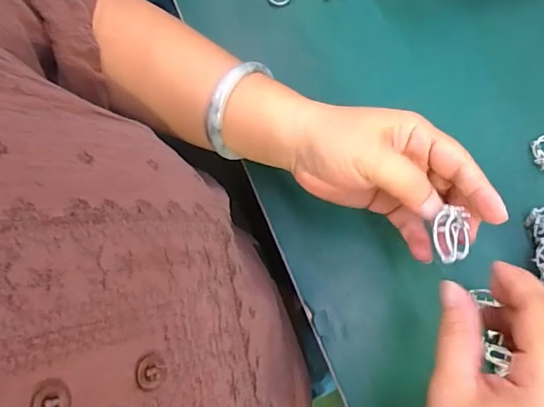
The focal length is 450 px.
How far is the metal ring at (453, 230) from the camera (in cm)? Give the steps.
Edge pixels: (445, 204), (450, 264)
Actual size ≈ 3.4 cm
Size in pixels = √((450 - 445)² + (264 - 204)²) = 60 px
Depth = focal length × actual size / size in pixels = 450 × 3.4 / 60 = 25.5 cm
